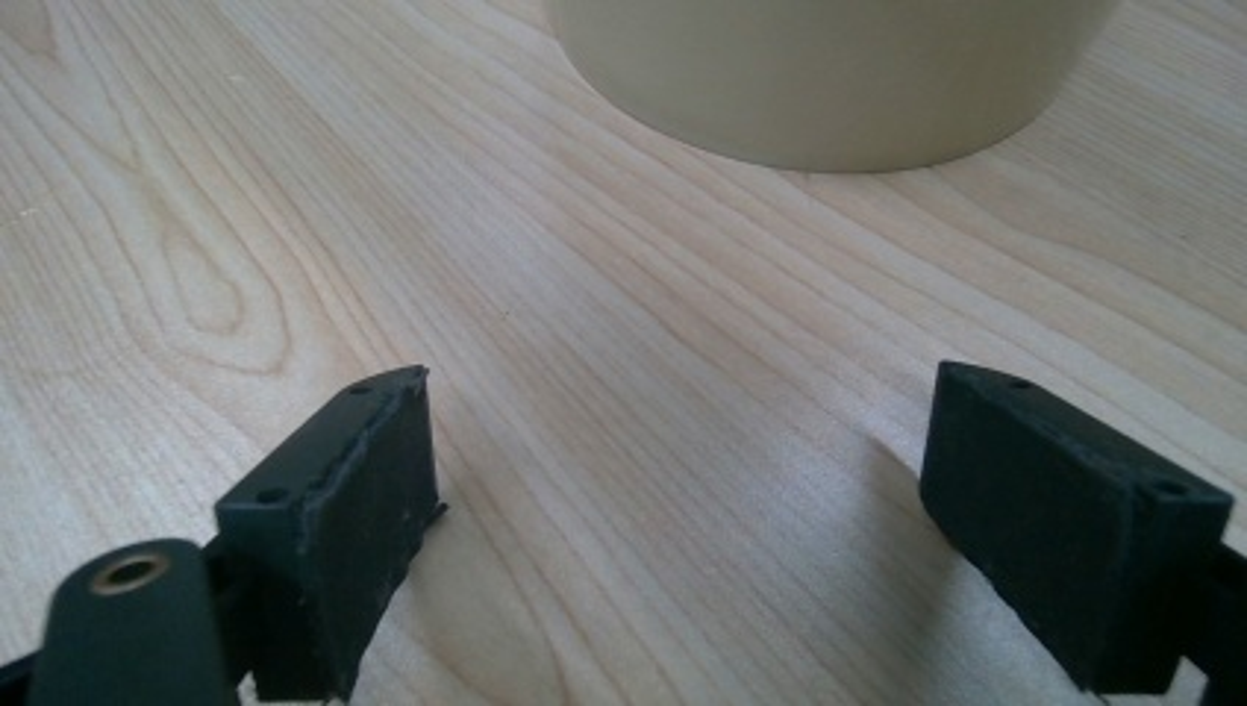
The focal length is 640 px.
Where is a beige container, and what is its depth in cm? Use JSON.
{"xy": [798, 83], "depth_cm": 11.7}
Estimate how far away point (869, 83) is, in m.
0.12
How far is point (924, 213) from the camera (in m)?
0.13
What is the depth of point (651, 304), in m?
0.12
